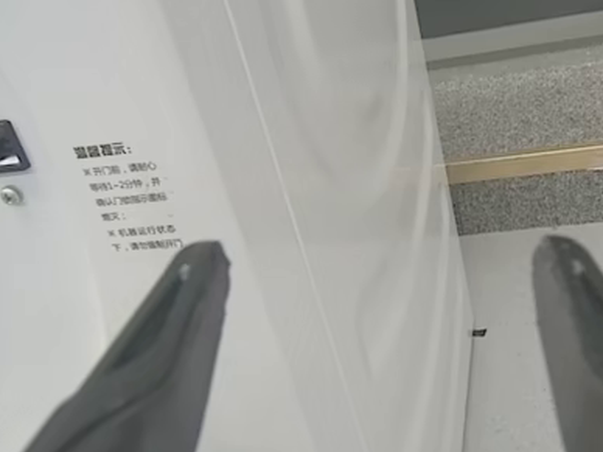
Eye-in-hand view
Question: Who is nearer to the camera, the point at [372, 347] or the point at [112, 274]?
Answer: the point at [112, 274]

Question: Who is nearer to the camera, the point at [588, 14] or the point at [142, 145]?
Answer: the point at [142, 145]

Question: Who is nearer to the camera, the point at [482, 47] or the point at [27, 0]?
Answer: the point at [27, 0]

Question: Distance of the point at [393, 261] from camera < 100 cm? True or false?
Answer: true

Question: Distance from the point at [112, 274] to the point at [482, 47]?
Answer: 94.1 cm

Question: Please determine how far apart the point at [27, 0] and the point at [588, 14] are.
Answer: 101.0 cm

